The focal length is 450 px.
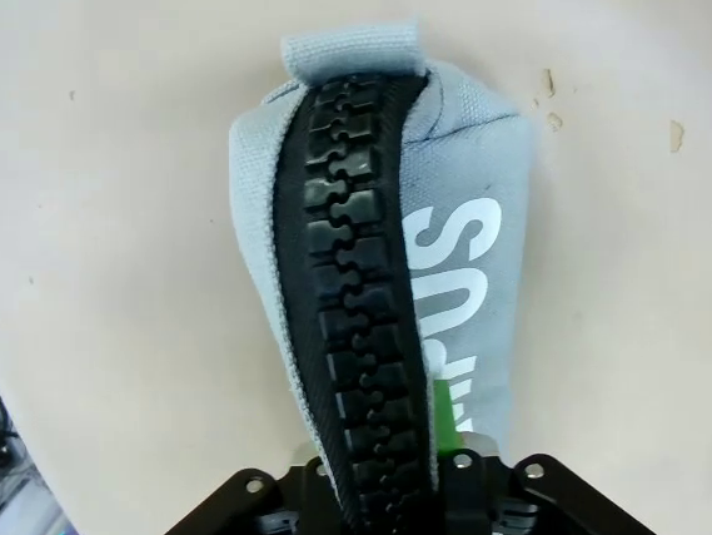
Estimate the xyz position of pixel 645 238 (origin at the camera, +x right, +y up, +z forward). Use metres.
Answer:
(0.119, 0.013, 0.161)

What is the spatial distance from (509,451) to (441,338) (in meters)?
0.092

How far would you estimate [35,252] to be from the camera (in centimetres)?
18.9

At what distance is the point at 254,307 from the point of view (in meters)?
0.185

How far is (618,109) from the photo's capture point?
0.148 m

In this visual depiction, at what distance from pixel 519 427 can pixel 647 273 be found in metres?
0.091

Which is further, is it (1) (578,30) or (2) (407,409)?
(1) (578,30)

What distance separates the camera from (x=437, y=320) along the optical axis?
0.487 feet

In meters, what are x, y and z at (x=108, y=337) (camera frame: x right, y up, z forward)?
(-0.122, -0.034, 0.199)

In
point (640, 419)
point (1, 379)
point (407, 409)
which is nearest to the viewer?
point (407, 409)

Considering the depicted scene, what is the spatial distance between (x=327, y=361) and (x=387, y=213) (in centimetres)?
2.8

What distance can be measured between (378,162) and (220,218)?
4.49 inches

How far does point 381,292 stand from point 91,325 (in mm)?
182

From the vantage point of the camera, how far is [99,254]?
0.609 feet

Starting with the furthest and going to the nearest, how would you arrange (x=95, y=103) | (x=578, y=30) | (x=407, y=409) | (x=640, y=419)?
(x=640, y=419) > (x=95, y=103) > (x=578, y=30) > (x=407, y=409)

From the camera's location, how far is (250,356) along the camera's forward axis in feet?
0.633

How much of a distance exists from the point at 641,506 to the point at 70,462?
35.7cm

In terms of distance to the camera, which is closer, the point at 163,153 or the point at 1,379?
the point at 163,153

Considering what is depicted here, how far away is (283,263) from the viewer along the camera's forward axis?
8.0 cm

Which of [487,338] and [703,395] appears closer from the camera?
[487,338]

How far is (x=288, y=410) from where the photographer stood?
20.0 centimetres

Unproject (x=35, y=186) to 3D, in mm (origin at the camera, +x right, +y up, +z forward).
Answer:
(-154, 40, 178)

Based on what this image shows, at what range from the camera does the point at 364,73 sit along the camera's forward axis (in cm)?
9.2
